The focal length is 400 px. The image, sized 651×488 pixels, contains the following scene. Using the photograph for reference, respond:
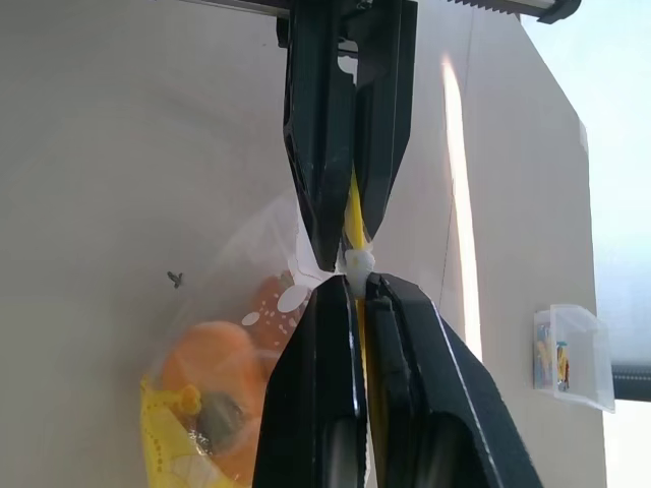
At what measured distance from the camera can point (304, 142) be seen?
9.8cm

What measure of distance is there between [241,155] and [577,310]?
416 mm

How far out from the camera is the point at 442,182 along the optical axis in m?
0.381

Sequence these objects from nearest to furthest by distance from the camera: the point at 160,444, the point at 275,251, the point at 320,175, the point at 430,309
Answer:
the point at 430,309
the point at 320,175
the point at 160,444
the point at 275,251

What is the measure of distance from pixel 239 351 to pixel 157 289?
50mm

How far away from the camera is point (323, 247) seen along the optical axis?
0.111m

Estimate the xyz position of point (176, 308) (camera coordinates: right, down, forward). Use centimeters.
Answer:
(-6.9, 3.0, 19.1)

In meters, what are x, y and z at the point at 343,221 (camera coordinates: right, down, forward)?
(0.006, -0.006, 0.105)

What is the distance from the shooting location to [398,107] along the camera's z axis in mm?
105

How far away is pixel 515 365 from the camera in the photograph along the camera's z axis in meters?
0.411

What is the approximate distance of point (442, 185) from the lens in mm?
380

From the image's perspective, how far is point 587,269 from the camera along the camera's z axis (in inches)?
25.05

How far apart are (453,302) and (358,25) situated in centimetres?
29.3

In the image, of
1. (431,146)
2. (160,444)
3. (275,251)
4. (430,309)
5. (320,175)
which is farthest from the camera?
(431,146)

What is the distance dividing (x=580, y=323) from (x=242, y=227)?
0.436 m

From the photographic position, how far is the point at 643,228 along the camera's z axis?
31.66 inches

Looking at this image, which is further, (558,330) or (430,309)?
(558,330)

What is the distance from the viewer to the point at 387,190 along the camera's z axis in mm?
104

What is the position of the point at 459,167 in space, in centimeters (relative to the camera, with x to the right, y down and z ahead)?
(14.1, -8.0, 40.6)

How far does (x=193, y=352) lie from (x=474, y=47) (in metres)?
0.487

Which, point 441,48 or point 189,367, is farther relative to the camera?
point 441,48

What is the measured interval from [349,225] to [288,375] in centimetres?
4.8

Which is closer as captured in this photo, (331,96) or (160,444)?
(331,96)
